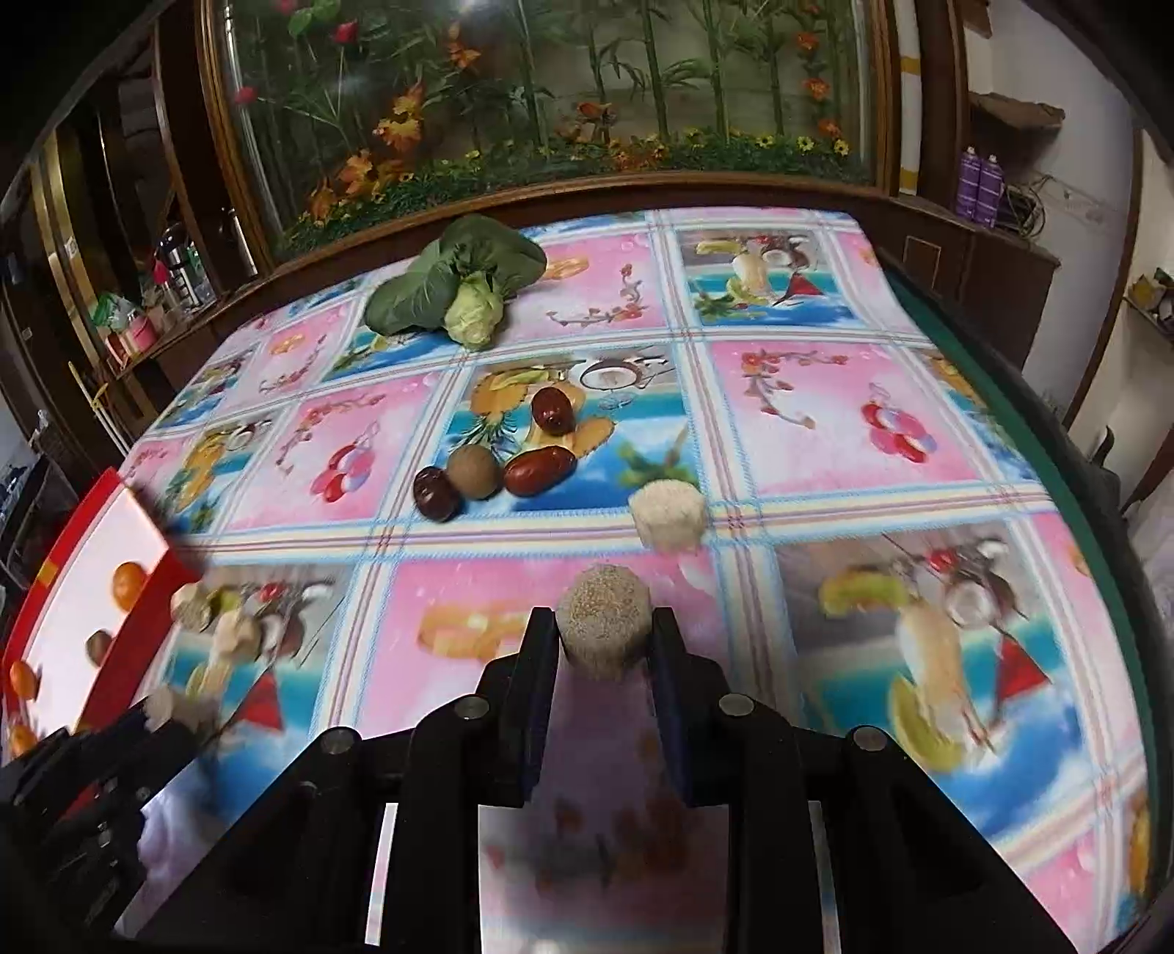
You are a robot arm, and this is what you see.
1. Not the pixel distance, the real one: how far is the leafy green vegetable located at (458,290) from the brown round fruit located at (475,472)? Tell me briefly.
roughly 15.9 centimeters
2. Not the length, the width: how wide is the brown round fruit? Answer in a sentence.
It measures about 2.1 centimeters.
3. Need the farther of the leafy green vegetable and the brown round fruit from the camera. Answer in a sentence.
The leafy green vegetable is deeper.
